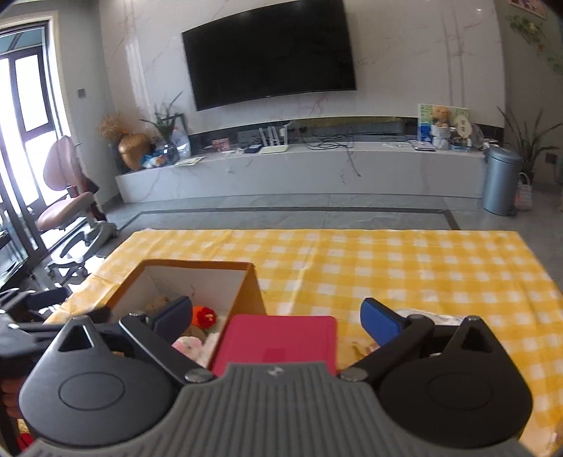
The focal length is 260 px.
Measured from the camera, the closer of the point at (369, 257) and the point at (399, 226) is the point at (369, 257).
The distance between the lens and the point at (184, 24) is 147 cm.
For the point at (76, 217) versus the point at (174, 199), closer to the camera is the point at (76, 217).
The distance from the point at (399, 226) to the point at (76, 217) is 200 cm.
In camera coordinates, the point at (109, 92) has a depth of 199 cm.
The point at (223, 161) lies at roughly 181 cm from the camera.
